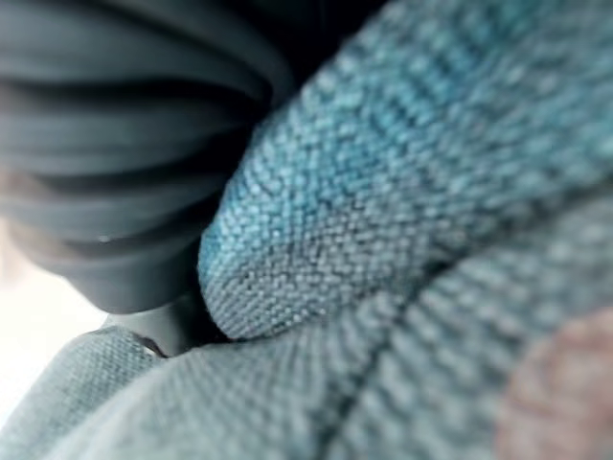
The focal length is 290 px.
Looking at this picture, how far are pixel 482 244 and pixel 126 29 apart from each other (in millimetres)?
49

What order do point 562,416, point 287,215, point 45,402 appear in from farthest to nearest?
1. point 45,402
2. point 287,215
3. point 562,416

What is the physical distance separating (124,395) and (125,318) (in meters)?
0.018

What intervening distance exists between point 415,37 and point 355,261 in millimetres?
29

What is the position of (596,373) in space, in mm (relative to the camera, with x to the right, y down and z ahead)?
(25, 11, 24)

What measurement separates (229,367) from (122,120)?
0.135 ft

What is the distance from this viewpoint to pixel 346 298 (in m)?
0.047

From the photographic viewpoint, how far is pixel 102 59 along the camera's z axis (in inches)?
1.42

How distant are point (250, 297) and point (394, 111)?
0.039 meters

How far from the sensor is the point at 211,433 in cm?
3.9

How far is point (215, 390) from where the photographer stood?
0.045m

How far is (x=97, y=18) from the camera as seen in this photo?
0.107 ft

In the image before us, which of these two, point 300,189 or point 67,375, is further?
point 67,375

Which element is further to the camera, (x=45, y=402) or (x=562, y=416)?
(x=45, y=402)

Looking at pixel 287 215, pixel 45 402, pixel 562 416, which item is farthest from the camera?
pixel 45 402

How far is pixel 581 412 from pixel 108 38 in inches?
2.41

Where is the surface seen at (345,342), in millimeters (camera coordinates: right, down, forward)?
(6, 14, 39)

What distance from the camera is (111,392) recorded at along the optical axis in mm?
67

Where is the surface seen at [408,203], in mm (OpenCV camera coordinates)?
(14, -5, 37)

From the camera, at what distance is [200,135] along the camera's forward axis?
47 millimetres

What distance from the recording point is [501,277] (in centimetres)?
3.0

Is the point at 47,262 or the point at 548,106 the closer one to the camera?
the point at 548,106

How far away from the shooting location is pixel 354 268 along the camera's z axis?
0.045 meters
